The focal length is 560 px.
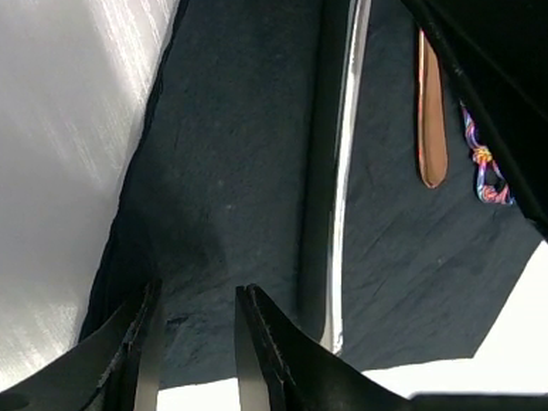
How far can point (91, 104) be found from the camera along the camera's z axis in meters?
0.118

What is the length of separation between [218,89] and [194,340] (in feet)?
0.251

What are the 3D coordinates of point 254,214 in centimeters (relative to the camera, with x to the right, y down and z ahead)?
(-0.6, 0.3, 15.6)

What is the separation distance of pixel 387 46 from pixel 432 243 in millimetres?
85

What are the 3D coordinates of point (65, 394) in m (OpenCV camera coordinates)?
(-0.029, 0.027, 0.074)

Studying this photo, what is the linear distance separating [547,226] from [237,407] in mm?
130

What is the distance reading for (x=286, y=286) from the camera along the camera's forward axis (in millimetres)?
178

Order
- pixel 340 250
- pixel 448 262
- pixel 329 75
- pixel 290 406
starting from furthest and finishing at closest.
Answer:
1. pixel 448 262
2. pixel 340 250
3. pixel 329 75
4. pixel 290 406

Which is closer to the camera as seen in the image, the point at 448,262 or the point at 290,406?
the point at 290,406

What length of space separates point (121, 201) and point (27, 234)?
2.3 cm

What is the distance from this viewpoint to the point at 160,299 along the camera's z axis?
14.4 cm

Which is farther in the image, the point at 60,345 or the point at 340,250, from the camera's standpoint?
the point at 340,250

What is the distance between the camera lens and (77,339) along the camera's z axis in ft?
0.464

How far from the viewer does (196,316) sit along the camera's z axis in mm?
161

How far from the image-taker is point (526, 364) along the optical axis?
318 millimetres

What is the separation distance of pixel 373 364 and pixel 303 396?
16.1 cm

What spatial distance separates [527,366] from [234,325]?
219 mm

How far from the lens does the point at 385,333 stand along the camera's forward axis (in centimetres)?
22.3

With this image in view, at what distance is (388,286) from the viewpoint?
0.210 metres

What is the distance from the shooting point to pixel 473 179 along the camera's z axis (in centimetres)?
20.9

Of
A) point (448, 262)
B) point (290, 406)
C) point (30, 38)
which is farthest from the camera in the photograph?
point (448, 262)

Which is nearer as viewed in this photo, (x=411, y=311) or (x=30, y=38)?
(x=30, y=38)

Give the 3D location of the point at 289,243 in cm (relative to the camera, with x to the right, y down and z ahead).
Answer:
(0.4, 1.1, 17.1)
